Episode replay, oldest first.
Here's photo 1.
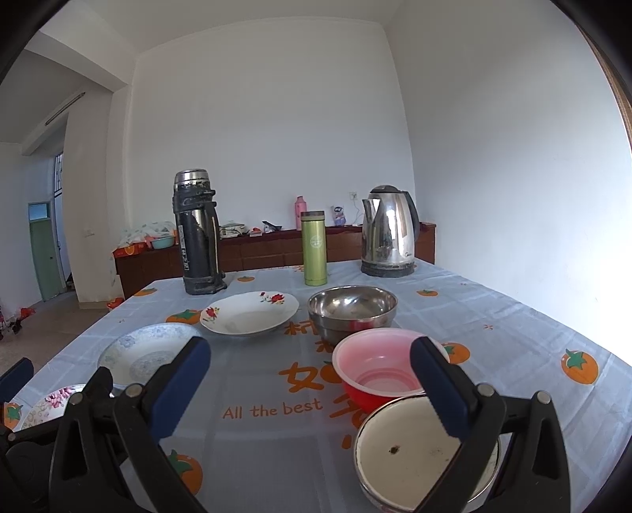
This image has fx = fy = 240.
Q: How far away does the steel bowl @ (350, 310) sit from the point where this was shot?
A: 0.361 m
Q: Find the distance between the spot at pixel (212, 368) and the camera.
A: 0.288 m
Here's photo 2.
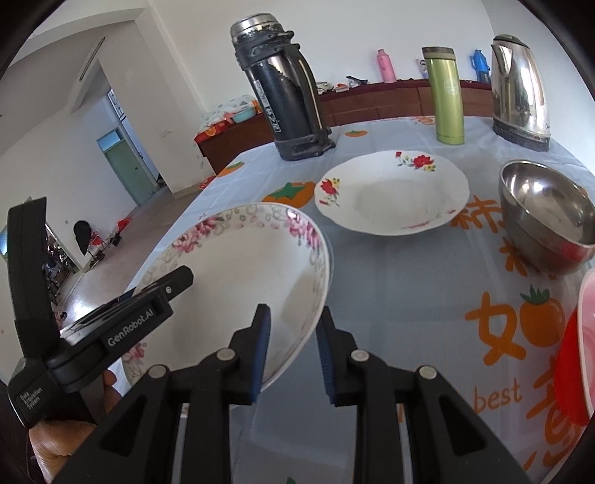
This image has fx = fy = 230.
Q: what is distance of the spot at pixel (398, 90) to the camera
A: 1.384 m
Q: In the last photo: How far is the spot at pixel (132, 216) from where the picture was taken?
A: 4.515 m
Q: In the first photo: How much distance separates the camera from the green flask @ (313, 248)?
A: 0.587 m
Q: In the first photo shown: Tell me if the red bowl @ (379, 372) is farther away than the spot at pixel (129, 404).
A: Yes
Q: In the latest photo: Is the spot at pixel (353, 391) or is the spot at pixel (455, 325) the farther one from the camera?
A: The spot at pixel (455, 325)
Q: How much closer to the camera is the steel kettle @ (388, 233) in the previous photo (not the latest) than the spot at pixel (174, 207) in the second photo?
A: 2.692 m
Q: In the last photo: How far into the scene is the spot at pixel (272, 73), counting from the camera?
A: 0.315 m
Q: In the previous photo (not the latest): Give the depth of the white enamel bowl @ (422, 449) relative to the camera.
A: 0.139 m
